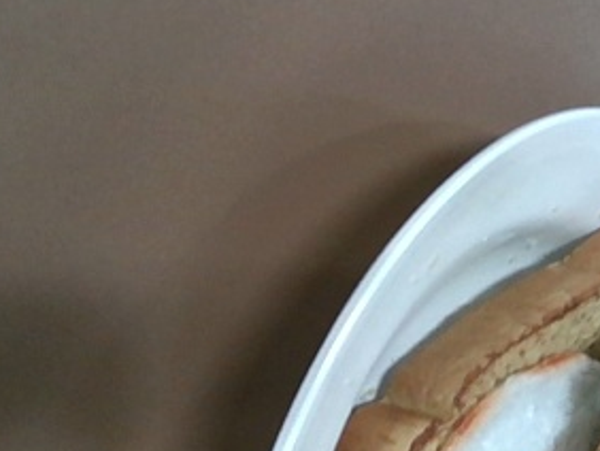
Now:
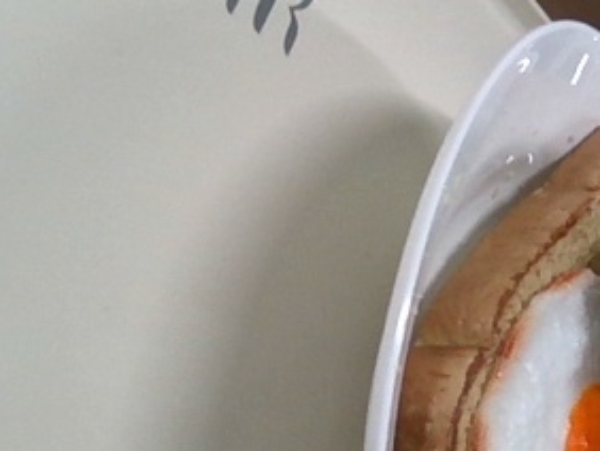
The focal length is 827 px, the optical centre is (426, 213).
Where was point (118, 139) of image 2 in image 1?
out of view
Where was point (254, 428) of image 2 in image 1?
out of view
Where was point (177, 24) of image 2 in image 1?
out of view
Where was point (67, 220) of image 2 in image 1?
out of view
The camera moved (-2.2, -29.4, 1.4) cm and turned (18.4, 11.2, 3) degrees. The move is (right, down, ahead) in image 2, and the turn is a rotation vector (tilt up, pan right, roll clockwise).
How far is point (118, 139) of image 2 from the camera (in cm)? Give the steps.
Same point in image 1: out of view, so can't triangulate
Estimated depth ≈ 16.3 cm
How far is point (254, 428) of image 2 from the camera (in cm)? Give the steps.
Same point in image 1: out of view, so can't triangulate
Estimated depth ≈ 18.8 cm
